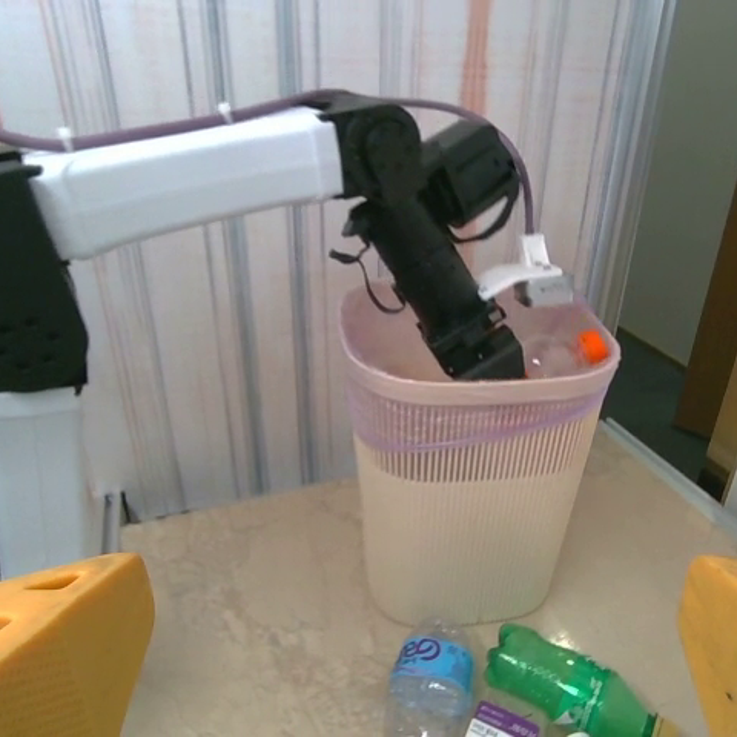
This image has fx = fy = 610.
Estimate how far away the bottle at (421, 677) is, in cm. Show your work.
Real size ≈ 7.1 cm
Edges: (391, 676), (472, 679)
Size in the image = √((472 − 391)² + (679 − 676)²) = 81 px
Depth = focal length × real size ÷ size in the image = 610 × 7.1 ÷ 81 = 53.5 cm
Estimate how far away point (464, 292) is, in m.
0.472
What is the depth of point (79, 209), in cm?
33.6
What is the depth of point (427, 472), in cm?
50.7
